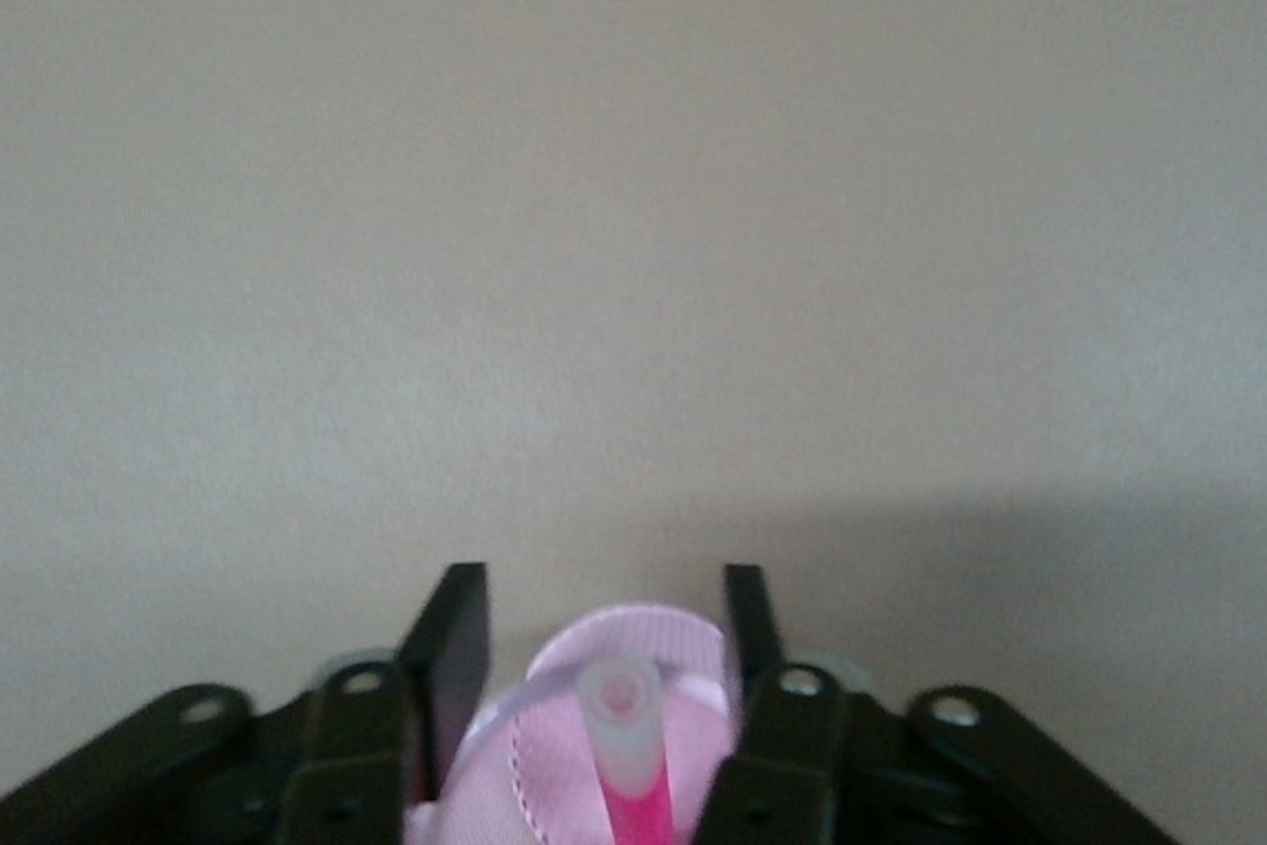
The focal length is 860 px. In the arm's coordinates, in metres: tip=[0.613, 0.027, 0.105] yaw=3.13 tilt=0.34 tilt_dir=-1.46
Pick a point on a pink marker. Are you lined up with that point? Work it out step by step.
Pink marker: at (633, 770)
Going straight down, the gripper lands at: (602, 647)
Error right in the image ≈ 0.006 m
Error up in the image ≈ -0.019 m
Image right, in the arm's axes = (cos(yaw), sin(yaw)) = (cos(3.13), sin(3.13)) = (-1.000, 0.012)
Image up, in the arm's axes = (-sin(yaw), cos(yaw)) = (-0.012, -1.000)
Move = error right × image right + error up × image up = 0.006 × (-1.000, 0.012) + (-0.019) × (-0.012, -1.000) = (-0.006, 0.019) m
Goal = tip + move = (0.613, 0.027) + (-0.006, 0.019) = (0.607, 0.046) m
Distance to move = √((-0.006)² + 0.019²) = 0.01992 m
Lined up (within 0.02 m)? 0.01992 < 0.02, so yes
